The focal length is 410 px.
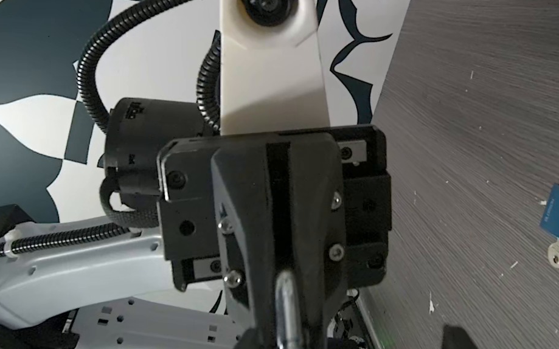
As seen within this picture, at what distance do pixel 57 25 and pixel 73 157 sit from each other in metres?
0.197

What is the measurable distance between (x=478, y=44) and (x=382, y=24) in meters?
0.307

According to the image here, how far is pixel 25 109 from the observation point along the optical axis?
27.69 inches

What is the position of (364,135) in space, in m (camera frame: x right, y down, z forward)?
(0.041, -0.017, 0.190)

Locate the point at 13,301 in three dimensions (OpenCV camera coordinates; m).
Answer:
(-0.192, 0.084, 0.364)

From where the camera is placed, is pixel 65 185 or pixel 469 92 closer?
pixel 469 92

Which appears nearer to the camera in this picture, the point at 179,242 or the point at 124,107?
the point at 179,242

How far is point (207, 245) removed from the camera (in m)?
0.191

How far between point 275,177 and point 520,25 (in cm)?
34.7

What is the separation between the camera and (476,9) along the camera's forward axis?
17.54 inches

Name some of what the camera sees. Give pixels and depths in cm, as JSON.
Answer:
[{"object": "steel shackle", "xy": [285, 307], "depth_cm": 10.8}, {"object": "key", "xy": [556, 255], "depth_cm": 28.5}]

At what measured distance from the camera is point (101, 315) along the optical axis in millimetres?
438

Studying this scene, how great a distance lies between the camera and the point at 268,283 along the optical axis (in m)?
0.119

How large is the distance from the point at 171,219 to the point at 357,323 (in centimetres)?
46.4

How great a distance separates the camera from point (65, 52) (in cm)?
67.9

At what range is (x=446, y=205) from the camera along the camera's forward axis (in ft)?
1.458

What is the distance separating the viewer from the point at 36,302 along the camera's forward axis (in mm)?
365

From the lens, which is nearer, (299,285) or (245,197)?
(299,285)
